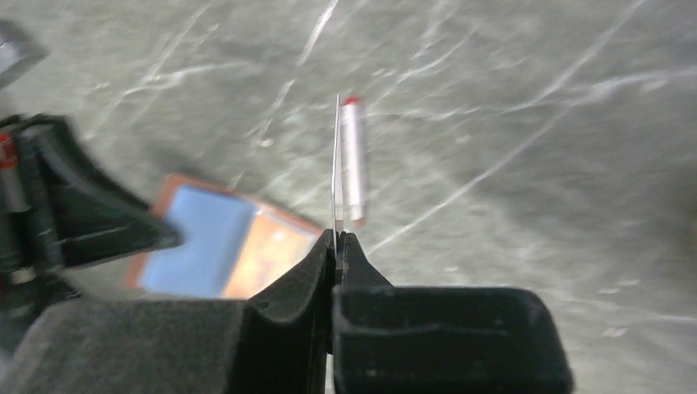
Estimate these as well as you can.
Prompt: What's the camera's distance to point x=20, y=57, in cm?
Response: 20.6 centimetres

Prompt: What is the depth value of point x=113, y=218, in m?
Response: 0.260 metres

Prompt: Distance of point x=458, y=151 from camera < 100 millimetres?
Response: No

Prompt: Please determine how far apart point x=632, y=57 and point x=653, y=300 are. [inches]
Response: 7.2 inches

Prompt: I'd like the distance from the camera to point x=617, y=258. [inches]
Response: 10.6 inches

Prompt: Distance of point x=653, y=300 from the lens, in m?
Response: 0.263 metres

